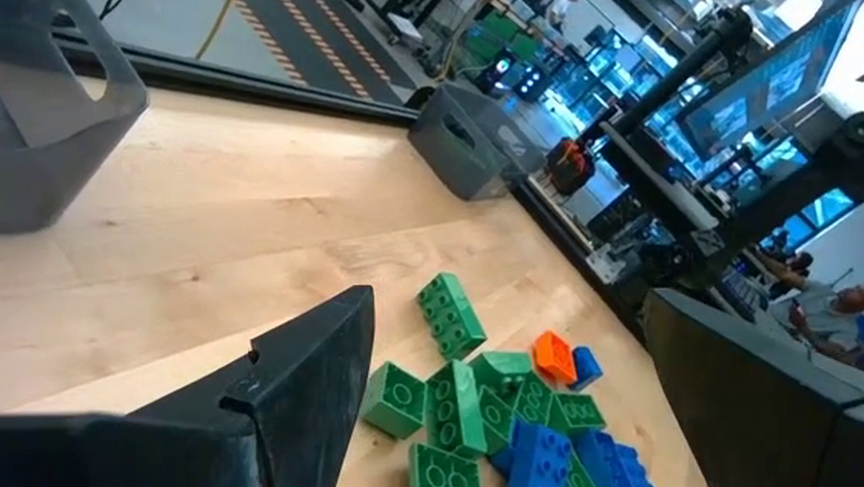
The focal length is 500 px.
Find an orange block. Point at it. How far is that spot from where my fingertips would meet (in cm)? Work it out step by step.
Where the fingertips would meet: pixel (507, 316), depth ≈ 11.0 cm
Orange block: pixel (552, 349), depth ≈ 48.6 cm
Forward = object depth − fingertip depth = 48.6 − 11.0 = 37.6 cm
Right of the fingertips ≈ 7.8 cm
Down from the fingertips ≈ 9.8 cm
Straight-line distance = √(forward² + right² + down²) = √(37.6² + 7.8² + 9.8²) = 39.6 cm
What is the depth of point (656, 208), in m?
1.27
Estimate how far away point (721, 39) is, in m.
1.22
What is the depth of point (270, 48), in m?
2.75
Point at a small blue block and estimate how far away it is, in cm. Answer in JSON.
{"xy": [586, 362], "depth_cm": 49.4}
